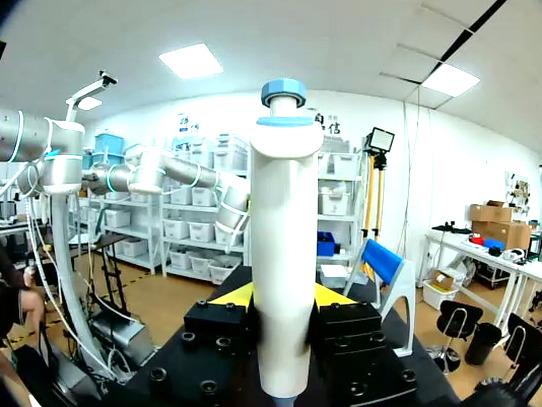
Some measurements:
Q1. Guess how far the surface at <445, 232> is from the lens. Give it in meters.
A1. about 1.83m

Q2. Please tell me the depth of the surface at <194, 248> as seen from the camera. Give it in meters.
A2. about 2.71m

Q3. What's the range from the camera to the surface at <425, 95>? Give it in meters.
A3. about 2.10m

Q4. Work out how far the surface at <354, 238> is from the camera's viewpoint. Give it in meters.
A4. about 2.46m

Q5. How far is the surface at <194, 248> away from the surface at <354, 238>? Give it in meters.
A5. about 2.08m

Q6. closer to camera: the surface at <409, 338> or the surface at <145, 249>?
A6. the surface at <409, 338>

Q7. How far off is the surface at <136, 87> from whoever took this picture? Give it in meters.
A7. about 2.40m

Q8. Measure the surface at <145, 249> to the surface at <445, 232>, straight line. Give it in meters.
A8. about 4.11m

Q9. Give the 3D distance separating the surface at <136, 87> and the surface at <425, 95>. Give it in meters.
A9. about 4.15m

